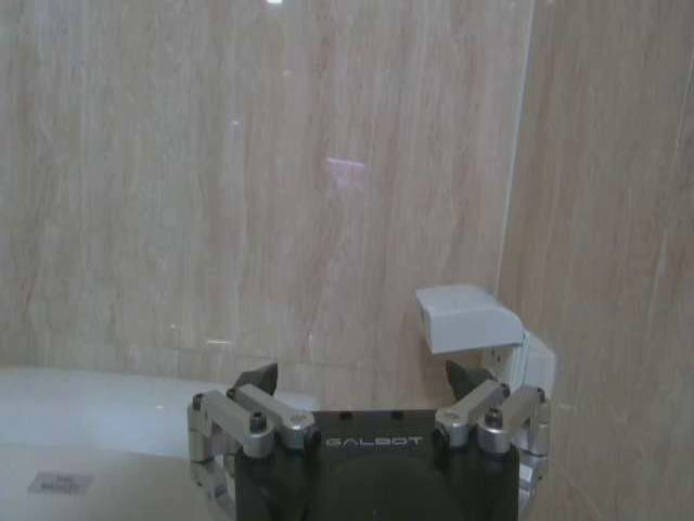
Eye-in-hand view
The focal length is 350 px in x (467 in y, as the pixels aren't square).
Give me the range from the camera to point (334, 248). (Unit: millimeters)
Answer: 516 millimeters
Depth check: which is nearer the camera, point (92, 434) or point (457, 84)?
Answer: Point (92, 434)
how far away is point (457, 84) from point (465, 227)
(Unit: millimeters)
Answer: 159 millimeters
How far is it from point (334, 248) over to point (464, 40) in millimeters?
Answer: 298 millimeters
